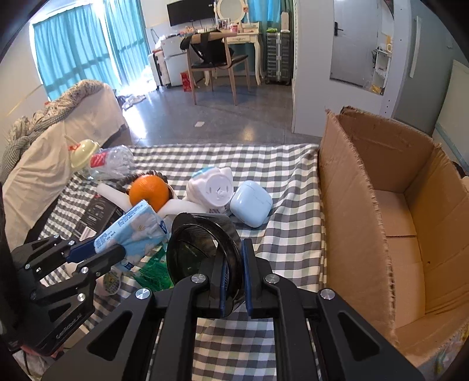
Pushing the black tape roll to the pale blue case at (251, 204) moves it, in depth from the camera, farther
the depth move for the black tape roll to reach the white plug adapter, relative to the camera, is farther
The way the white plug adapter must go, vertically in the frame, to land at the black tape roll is down.
